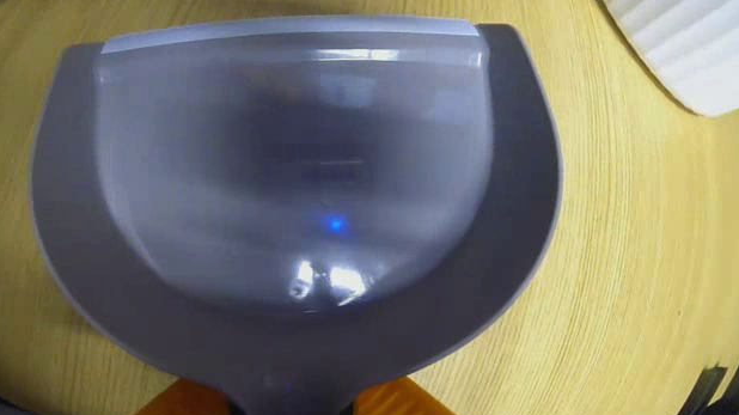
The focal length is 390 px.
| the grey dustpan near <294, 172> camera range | 14.1 centimetres. |
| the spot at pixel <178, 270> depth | 13.1 centimetres. |
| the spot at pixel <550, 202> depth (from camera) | 13.0 centimetres. |
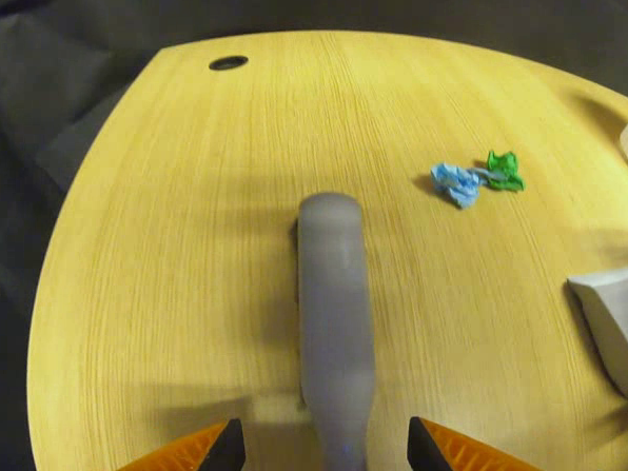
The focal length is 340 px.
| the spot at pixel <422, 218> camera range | 26.7 centimetres. |
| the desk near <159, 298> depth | 22.1 centimetres. |
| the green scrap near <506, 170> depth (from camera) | 28.9 centimetres. |
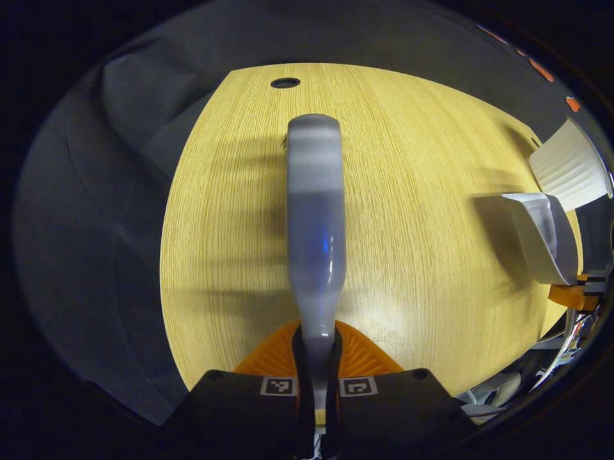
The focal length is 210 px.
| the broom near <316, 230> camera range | 10.7 centimetres. |
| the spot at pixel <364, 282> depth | 17.7 centimetres. |
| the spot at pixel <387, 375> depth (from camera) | 6.2 centimetres. |
